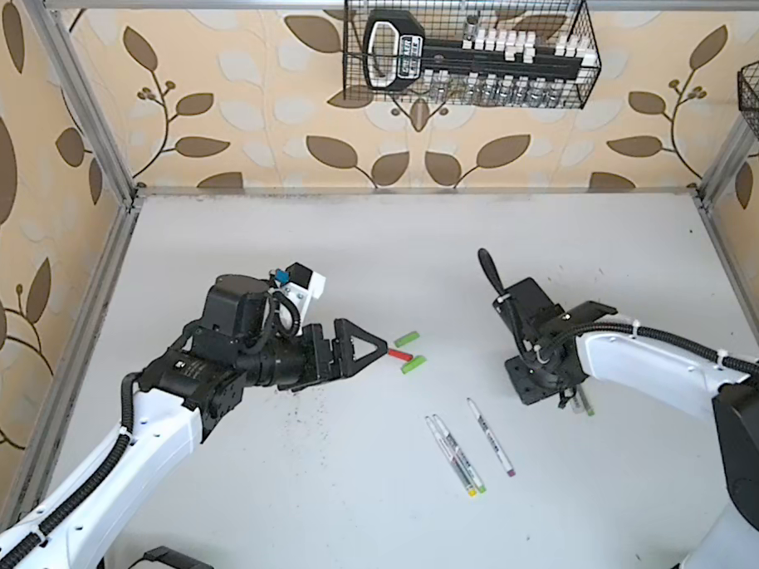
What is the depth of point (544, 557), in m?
0.806
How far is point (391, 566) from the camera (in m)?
0.803
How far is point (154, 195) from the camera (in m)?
1.279
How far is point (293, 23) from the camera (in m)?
1.010
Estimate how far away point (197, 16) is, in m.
0.994
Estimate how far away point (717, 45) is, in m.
1.017
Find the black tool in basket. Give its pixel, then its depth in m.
(399, 53), 0.860 m
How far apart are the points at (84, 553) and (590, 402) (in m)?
0.729
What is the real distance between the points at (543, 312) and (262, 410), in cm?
46.3
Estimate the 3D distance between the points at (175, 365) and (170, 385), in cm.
2.4
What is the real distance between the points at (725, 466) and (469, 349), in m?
0.522
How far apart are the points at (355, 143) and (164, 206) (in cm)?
41.5
